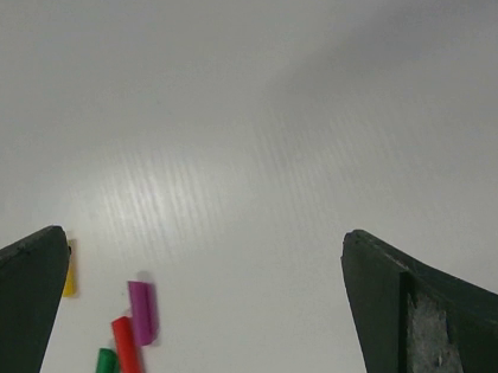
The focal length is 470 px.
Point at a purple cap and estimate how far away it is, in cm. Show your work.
Pixel: (140, 290)
Opposite edges: (139, 282), (146, 344)
Apparent size = √((146 - 139)² + (344 - 282)²) = 62 px
Physical size ≈ 4.0 cm
Distance = focal length × physical size / apparent size = 470 × 4.0 / 62 = 30.3 cm
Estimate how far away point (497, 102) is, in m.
0.238
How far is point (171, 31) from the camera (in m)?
0.322
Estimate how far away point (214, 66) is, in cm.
30.6
